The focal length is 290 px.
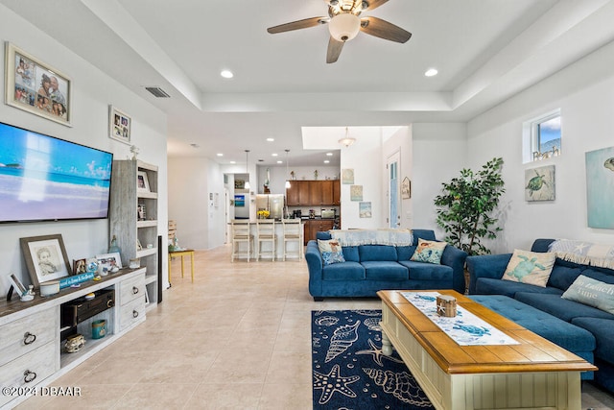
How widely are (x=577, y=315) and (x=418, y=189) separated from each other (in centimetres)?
319

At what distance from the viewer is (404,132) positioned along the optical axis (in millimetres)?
5828

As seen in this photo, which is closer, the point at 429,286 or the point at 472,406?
the point at 472,406

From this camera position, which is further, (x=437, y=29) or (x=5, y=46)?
(x=437, y=29)

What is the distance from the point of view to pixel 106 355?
2475 mm

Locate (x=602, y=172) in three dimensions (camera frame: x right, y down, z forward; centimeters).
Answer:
(289, -32, 279)

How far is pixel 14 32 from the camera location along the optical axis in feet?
7.23

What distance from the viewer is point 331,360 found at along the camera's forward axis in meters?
2.34

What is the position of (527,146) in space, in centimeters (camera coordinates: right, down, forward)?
(298, -79, 386)

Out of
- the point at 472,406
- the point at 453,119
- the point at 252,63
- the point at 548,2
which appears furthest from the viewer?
the point at 453,119

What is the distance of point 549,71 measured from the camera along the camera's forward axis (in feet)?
10.7

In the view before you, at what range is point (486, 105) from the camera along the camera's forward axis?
14.2 feet

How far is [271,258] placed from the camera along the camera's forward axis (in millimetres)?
7043

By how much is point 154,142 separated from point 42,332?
2.91 m

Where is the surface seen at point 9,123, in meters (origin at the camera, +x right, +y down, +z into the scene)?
(-2.25, -0.62, 2.16)

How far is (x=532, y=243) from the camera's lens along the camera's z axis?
372cm

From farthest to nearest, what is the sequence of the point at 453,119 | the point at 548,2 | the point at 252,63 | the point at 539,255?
the point at 453,119, the point at 252,63, the point at 539,255, the point at 548,2

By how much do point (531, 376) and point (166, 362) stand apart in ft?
8.20

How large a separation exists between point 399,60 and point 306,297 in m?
3.37

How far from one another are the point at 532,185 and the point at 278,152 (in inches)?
232

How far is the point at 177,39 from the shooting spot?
10.0 feet

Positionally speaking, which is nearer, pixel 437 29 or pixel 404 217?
pixel 437 29

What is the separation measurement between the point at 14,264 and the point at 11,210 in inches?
17.3
